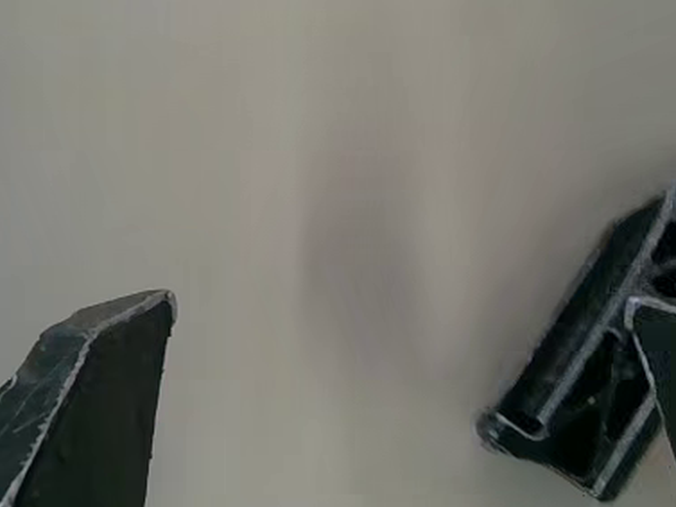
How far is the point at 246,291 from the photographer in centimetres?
16.3

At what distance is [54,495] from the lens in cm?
6.5

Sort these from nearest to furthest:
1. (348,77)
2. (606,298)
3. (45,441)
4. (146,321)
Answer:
(45,441)
(146,321)
(606,298)
(348,77)

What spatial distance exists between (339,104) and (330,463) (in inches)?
3.22

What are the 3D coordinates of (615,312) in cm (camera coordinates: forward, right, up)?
(12.9, 5.2, -1.1)

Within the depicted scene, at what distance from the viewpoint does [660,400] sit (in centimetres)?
9.6

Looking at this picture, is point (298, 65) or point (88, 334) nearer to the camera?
point (88, 334)

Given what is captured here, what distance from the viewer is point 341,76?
0.169 meters

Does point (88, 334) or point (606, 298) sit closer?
point (88, 334)

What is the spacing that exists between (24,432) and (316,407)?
93mm

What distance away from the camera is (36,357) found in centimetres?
7.4

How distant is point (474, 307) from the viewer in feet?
0.497

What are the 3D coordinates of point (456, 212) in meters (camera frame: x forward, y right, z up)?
(0.156, 0.027, 0.009)

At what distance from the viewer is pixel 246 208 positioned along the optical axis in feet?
0.550

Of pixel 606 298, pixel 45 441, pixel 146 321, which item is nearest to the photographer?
pixel 45 441

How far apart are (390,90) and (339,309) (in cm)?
5.3

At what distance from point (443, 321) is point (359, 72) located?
6.3 centimetres

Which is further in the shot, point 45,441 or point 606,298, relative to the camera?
point 606,298

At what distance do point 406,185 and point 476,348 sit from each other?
1.56 inches

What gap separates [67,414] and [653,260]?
10.7cm

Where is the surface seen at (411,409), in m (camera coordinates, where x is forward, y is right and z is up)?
(0.149, 0.016, -0.033)

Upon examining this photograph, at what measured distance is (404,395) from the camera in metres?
0.150

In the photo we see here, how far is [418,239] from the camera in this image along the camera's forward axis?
0.157 m
